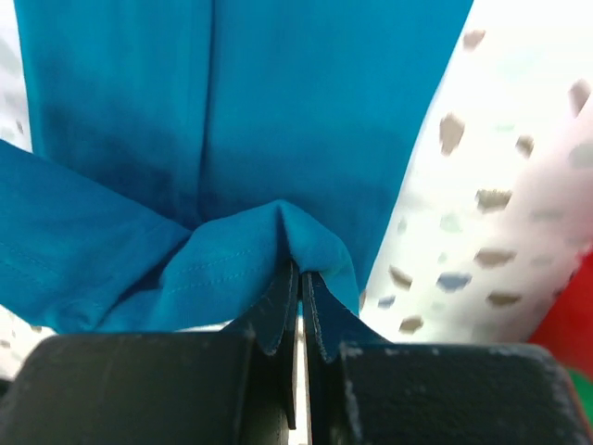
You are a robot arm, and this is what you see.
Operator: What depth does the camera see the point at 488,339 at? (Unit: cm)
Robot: 3.3 cm.
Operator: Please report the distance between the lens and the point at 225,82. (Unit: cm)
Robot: I'd estimate 17.9 cm.
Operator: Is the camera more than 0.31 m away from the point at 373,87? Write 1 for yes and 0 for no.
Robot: 0
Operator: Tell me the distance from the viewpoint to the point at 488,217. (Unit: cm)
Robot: The depth is 19.3 cm.
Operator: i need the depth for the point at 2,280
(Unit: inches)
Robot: It's 5.5 in away.
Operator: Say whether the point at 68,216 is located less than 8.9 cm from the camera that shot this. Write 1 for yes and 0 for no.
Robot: 0
